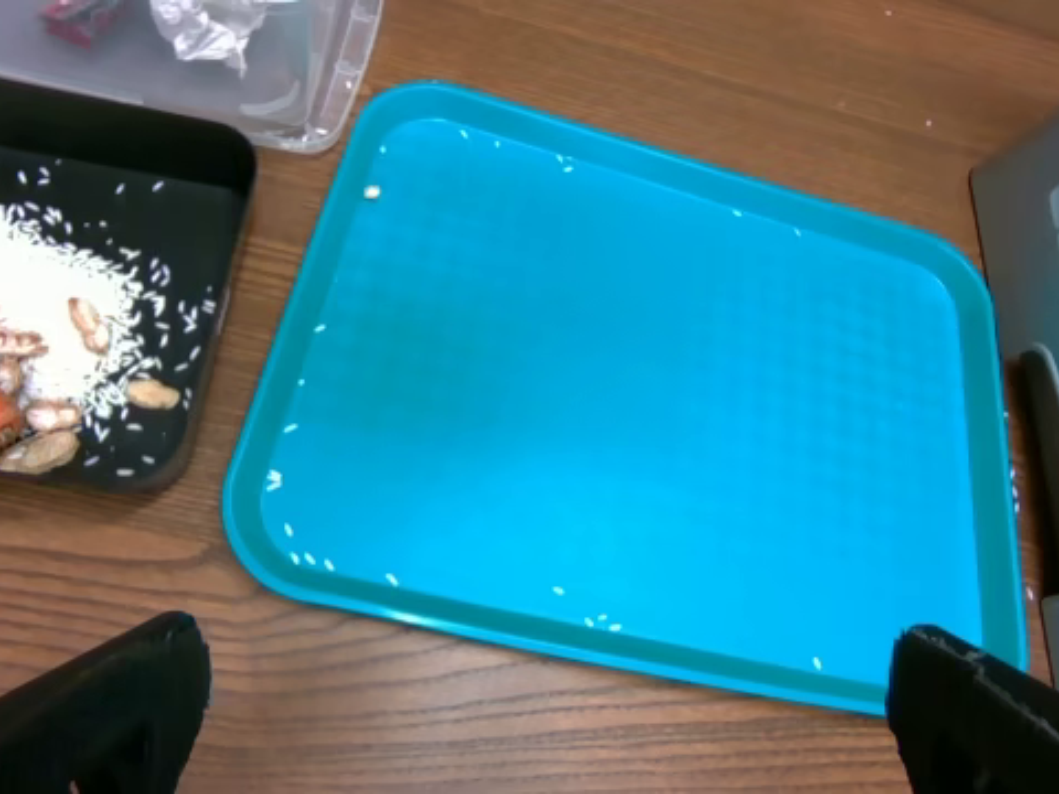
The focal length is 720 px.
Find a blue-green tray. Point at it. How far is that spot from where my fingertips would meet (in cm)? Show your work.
Where the fingertips would meet: at (545, 652), depth ≈ 9.5 cm
Blue-green tray: at (621, 451), depth ≈ 37.8 cm
Ahead = object depth - fingertip depth = 37.8 - 9.5 = 28.3 cm
Right of the fingertips ≈ 3.7 cm
Down from the fingertips ≈ -0.7 cm
Total distance = √(ahead² + right² + down²) = √(28.3² + 3.7² + (-0.7)²) = 28.5 cm
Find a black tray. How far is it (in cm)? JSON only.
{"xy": [104, 144], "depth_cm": 35.8}
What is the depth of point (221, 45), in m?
0.380
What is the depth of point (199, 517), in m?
0.321
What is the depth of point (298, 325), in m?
0.352
